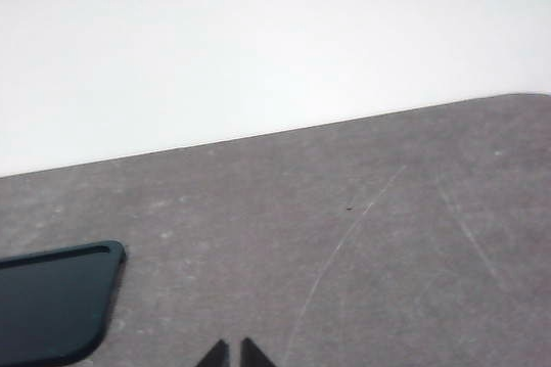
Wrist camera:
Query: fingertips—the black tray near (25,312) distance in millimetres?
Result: 306 millimetres.
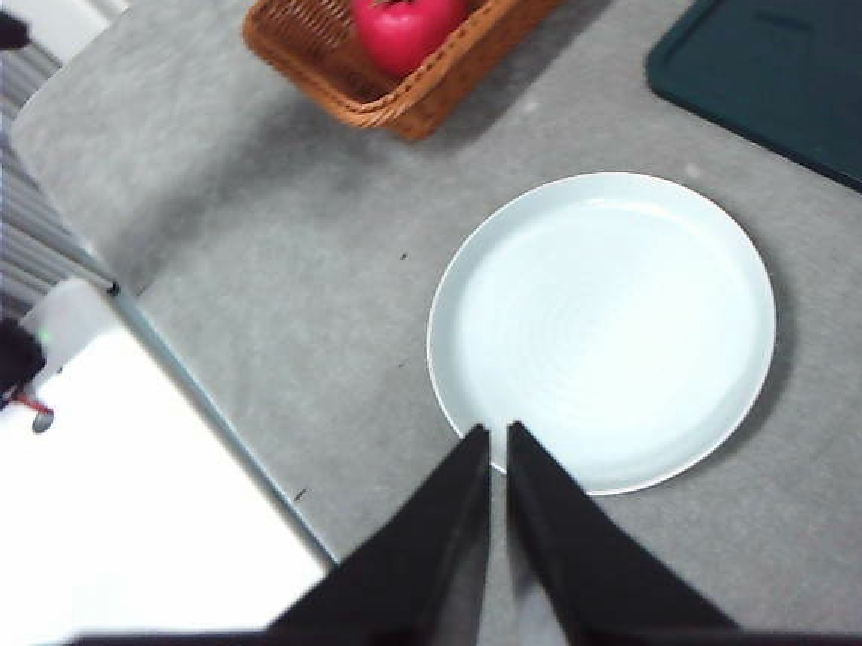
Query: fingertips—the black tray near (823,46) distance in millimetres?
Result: 383 millimetres.
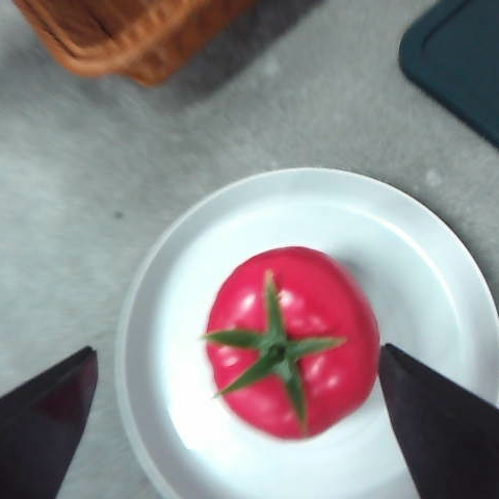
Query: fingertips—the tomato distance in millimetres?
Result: 65 millimetres.
